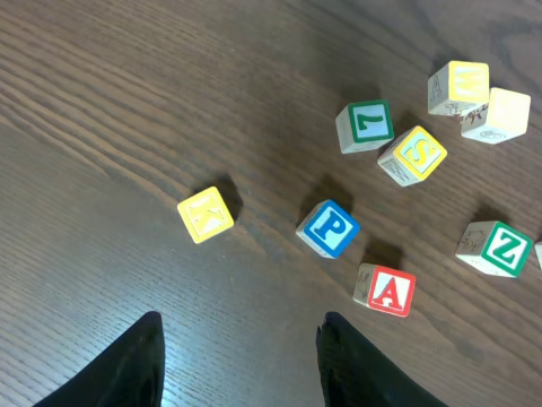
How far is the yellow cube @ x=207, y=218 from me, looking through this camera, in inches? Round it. 10in from the camera.
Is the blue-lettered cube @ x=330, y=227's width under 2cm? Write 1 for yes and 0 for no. 0
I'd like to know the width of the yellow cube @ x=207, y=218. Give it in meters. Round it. Around 0.03m across.
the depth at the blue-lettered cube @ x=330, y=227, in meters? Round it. The camera is 0.25m from the blue-lettered cube @ x=330, y=227.
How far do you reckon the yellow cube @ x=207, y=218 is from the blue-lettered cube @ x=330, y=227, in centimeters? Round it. 8cm or so.
